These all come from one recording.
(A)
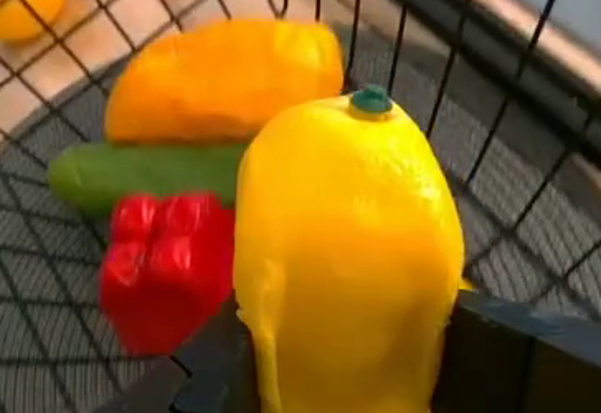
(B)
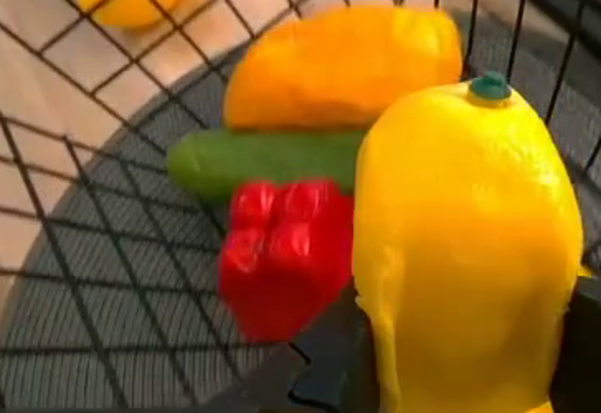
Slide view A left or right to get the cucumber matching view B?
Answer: right
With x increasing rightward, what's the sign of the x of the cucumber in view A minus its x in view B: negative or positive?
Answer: negative
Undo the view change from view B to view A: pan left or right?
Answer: left
